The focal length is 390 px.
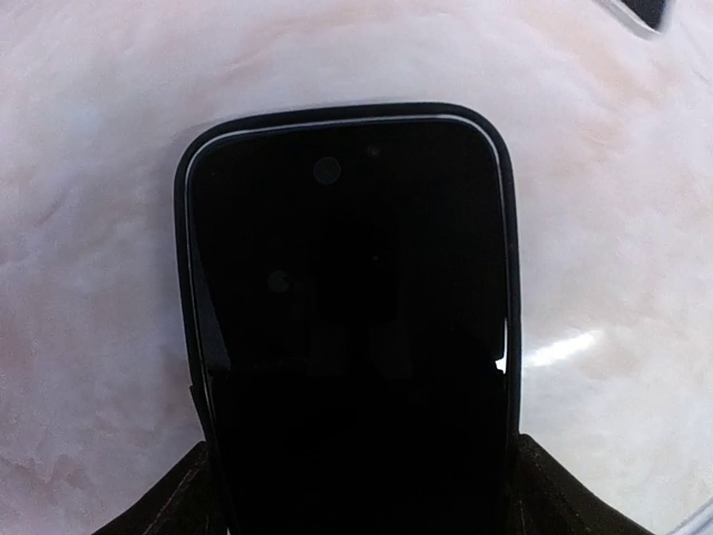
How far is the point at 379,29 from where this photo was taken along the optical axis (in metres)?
0.105

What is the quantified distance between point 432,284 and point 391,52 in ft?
0.229

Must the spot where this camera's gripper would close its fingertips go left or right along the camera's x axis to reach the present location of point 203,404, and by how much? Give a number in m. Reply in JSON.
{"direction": "left", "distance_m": 0.039}

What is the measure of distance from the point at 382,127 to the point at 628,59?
0.111 meters

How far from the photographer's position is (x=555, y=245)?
0.356 ft

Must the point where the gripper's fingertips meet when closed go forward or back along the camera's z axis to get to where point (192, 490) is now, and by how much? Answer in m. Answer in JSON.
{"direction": "back", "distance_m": 0.022}

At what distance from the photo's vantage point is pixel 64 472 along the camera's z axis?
0.100 metres

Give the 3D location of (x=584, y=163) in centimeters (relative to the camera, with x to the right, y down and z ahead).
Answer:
(7.3, -3.4, 10.9)

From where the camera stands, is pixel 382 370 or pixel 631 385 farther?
pixel 631 385

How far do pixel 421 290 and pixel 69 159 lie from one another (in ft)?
0.375

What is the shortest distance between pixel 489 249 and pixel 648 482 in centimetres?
13.0

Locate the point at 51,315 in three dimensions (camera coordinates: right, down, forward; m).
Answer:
(-0.098, 0.015, 0.099)

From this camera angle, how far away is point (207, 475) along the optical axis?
0.082 m

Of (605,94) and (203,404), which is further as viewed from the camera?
(605,94)

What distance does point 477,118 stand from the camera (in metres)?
0.089

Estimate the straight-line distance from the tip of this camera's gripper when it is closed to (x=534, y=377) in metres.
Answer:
0.057

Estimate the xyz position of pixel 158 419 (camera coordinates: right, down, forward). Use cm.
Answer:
(-6.0, 4.5, 10.2)

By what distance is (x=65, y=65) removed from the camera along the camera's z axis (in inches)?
3.86

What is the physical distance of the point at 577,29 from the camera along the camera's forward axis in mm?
109

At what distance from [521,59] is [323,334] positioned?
0.104 m

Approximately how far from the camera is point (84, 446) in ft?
0.329

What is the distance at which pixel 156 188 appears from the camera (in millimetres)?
101

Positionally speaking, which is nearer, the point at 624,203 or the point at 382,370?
the point at 382,370

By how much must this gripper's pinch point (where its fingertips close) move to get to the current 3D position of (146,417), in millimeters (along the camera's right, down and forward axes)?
(-65, -6, 8)

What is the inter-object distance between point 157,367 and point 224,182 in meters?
0.058
